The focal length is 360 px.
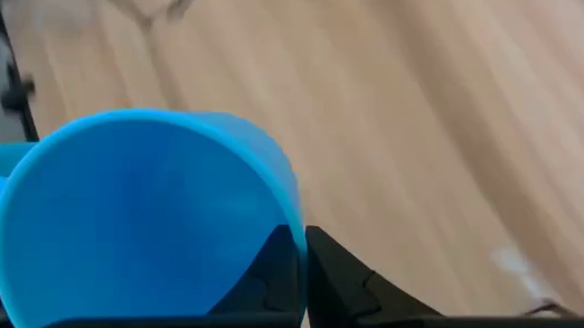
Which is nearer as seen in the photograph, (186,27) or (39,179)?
(39,179)

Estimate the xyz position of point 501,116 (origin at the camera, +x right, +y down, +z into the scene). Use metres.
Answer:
(0.189, -0.042, 0.339)

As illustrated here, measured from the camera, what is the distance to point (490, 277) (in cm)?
32.4

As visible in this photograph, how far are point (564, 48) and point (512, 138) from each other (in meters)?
0.090

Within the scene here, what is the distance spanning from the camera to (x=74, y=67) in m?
0.467

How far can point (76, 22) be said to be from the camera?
0.477 m

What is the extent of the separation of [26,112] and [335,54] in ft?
1.386

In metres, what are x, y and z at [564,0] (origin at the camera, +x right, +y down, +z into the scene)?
(0.242, -0.145, 0.341)

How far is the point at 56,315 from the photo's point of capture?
10.2 cm

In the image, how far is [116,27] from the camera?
45.8 cm

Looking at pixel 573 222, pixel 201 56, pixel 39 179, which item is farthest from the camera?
pixel 201 56

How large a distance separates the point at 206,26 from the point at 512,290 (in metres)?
0.411

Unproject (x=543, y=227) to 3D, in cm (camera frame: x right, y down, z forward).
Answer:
(21.6, 5.5, 32.0)

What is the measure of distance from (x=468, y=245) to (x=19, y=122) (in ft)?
1.867

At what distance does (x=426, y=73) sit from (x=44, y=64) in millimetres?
488

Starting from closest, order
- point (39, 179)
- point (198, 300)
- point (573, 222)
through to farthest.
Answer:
point (39, 179), point (198, 300), point (573, 222)

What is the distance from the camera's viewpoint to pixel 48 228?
108mm

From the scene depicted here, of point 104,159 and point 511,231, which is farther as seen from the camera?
point 511,231

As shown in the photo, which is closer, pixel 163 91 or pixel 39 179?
pixel 39 179

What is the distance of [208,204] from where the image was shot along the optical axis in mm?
155

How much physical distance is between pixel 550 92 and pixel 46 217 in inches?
15.23

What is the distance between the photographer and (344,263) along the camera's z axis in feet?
0.261

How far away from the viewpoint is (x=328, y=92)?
0.377m
